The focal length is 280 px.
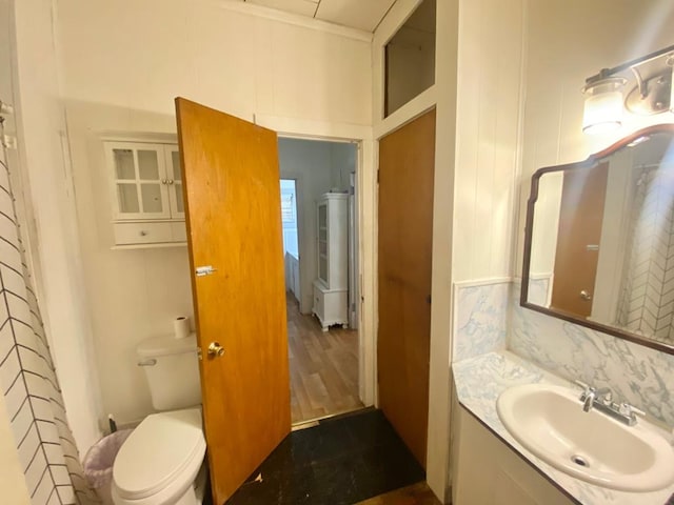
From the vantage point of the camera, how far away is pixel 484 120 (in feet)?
4.11

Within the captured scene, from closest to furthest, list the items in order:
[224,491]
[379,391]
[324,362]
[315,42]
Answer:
[224,491], [315,42], [379,391], [324,362]

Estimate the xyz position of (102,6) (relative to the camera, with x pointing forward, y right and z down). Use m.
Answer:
(1.37, -1.17, -1.23)

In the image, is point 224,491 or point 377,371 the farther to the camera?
point 377,371

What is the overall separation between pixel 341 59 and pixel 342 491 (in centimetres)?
256

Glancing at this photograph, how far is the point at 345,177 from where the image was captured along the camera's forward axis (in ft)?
11.7

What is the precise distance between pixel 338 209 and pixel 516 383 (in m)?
2.51

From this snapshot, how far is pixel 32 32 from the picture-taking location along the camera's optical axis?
119 cm

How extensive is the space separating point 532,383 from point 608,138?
101 centimetres

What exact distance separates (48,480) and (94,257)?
106 cm

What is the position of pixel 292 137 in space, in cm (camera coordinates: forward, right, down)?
(178, -29, -74)

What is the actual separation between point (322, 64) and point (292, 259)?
3.38 m

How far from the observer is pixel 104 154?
143 centimetres

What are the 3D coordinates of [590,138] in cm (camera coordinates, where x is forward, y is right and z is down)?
(109, 100, -45)

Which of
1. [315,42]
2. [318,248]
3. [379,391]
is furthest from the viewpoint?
[318,248]

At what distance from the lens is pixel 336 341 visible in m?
3.23

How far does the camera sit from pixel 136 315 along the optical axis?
159 cm

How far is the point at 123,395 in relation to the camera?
1.61m

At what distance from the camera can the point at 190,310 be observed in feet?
5.52

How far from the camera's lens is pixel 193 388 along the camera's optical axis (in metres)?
1.61

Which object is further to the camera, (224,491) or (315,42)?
(315,42)

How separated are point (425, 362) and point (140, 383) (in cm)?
166

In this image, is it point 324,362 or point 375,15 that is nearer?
point 375,15
